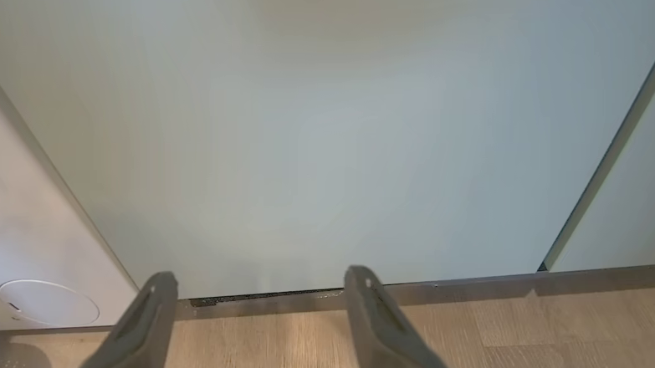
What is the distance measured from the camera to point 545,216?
1.206 ft

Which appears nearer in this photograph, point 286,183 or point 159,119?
point 159,119

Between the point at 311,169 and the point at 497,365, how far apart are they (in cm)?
31.8

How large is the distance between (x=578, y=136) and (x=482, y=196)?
0.241 feet

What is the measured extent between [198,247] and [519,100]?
0.27 metres

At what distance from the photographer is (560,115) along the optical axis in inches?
11.56

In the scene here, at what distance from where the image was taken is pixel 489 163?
1.042 ft

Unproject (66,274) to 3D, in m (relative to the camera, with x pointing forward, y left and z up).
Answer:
(0.366, 0.260, -0.089)

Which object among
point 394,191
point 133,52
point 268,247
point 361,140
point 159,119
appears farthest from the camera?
point 268,247

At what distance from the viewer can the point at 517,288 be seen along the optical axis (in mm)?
516

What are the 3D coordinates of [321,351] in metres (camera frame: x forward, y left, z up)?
(0.457, 0.006, -0.193)

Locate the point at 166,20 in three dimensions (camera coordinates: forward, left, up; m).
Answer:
(0.217, 0.086, 0.088)

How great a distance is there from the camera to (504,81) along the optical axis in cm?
27.1

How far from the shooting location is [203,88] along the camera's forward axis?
9.73 inches

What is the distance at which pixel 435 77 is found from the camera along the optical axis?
263 millimetres

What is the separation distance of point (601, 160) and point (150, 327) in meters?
0.34

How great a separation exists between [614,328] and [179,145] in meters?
0.50

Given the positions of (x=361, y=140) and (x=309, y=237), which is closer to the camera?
(x=361, y=140)

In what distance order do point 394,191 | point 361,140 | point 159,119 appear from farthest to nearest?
point 394,191, point 361,140, point 159,119

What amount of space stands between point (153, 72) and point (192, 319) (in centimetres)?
35.3

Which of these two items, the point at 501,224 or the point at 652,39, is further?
the point at 501,224

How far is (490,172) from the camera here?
324 millimetres

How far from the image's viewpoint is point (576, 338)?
471 millimetres
